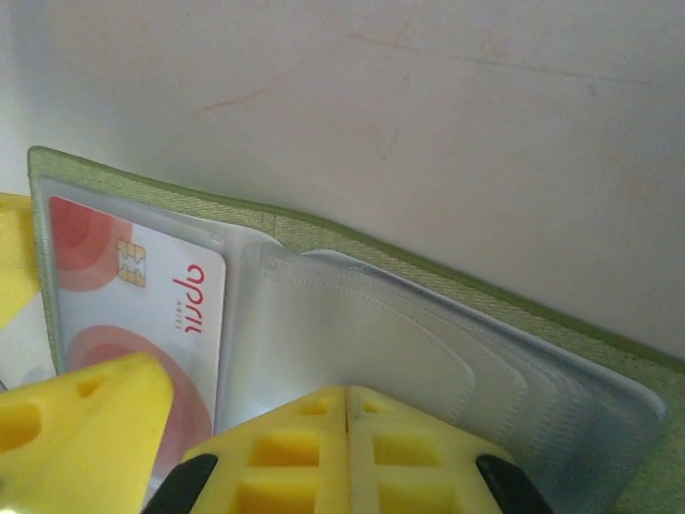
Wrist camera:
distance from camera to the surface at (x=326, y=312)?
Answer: ~92 mm
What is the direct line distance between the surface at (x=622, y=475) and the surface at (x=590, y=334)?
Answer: ~24 mm
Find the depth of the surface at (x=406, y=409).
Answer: ~79 mm
